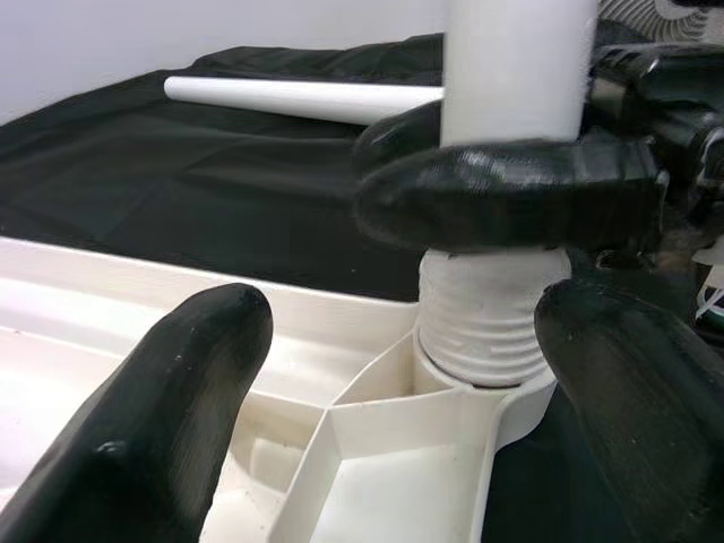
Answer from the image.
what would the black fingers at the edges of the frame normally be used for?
gripping and holding objects
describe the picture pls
Black robotic fingers surround a white tube with a ridged end standing in the corner of a white plastic piece, with another white tube lying on black cloth behind.
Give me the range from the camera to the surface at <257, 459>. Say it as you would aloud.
Eighteen centimetres.
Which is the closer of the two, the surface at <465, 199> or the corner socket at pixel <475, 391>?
The surface at <465, 199>.
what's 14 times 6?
84
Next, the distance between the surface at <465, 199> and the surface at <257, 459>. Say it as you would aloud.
Thirteen centimetres.
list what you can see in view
black robot fingers, white tubes, white plastic frame, black cloth, pale wall
